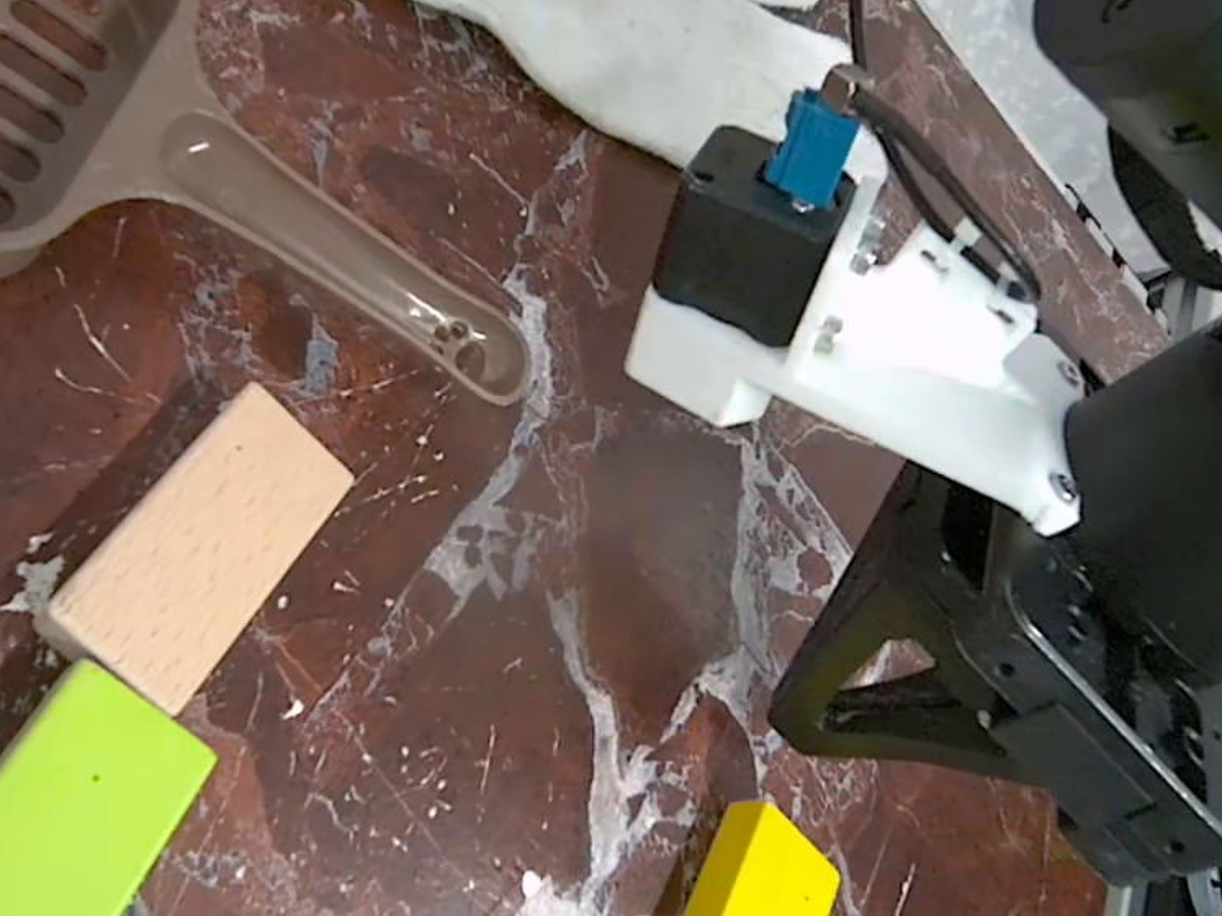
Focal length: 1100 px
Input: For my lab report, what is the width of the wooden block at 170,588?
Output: 1.2 in.
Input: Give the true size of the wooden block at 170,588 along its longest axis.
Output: 2.3 in.
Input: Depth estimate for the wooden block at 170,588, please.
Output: 8.1 in.
